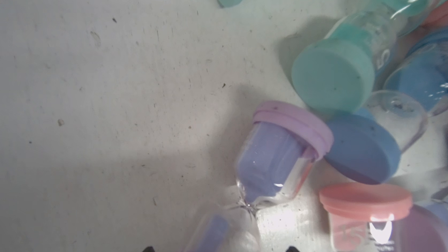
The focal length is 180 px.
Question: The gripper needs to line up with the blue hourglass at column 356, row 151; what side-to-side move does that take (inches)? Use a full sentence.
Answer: Laterally, the blue hourglass at column 356, row 151 lies away from the gripper tips by 4 inches to the right.

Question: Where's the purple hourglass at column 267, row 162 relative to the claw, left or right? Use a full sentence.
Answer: To reach the purple hourglass at column 267, row 162, the hand has to go right.

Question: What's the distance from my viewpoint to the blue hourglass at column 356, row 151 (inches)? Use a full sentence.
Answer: As far as I can tell, the blue hourglass at column 356, row 151 is 4 inches from the camera.

